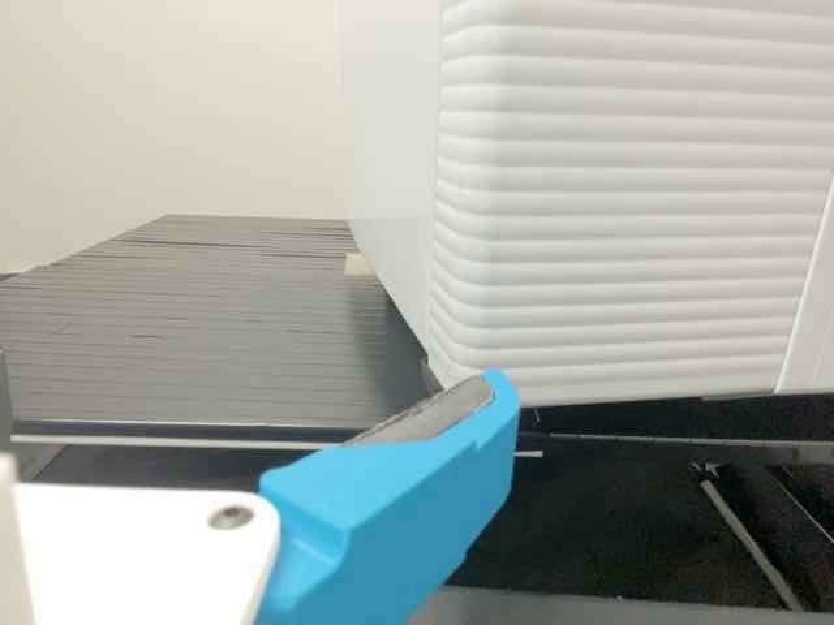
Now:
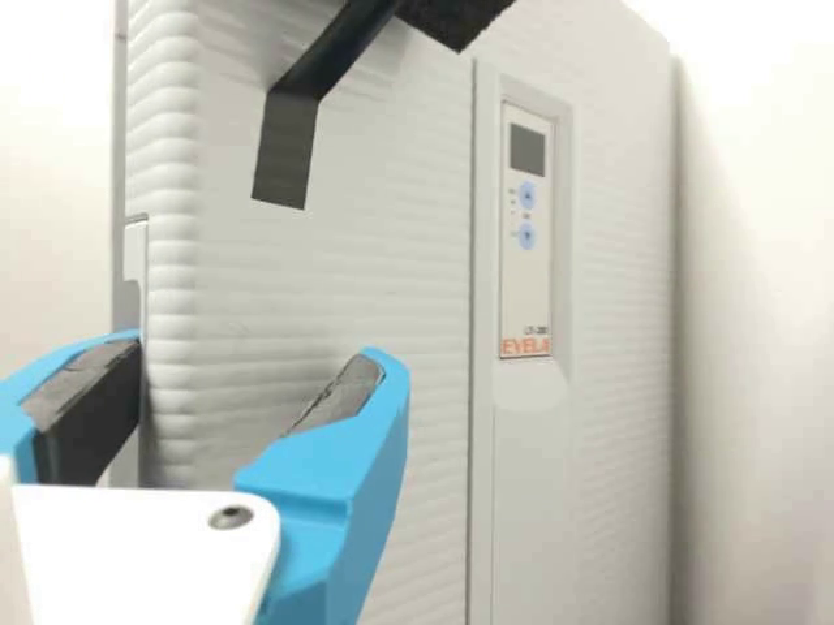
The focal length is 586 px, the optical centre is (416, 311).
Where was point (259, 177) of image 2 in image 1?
out of view
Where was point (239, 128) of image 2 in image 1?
out of view
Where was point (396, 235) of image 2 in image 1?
out of view
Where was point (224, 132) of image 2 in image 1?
out of view
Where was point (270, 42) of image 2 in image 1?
out of view
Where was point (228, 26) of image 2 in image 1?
out of view
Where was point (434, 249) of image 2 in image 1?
out of view
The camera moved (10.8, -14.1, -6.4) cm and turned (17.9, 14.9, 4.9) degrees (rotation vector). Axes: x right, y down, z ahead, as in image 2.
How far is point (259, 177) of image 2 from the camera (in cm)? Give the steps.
In image 1: out of view, so can't triangulate
Depth: about 11.8 cm
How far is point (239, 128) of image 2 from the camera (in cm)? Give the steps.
In image 1: out of view, so can't triangulate
Depth: about 11.5 cm
